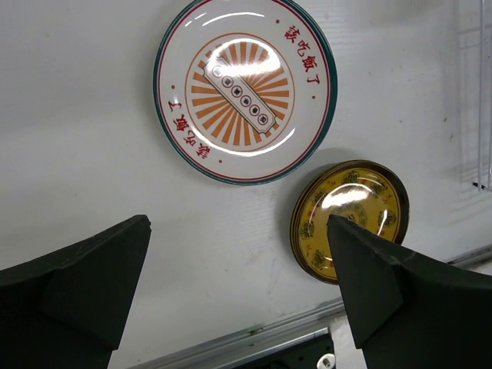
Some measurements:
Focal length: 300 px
Q: Estimate the straight-line distance from the gripper tips to the tan plate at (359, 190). Give it in centimeters.
A: 24.4 centimeters
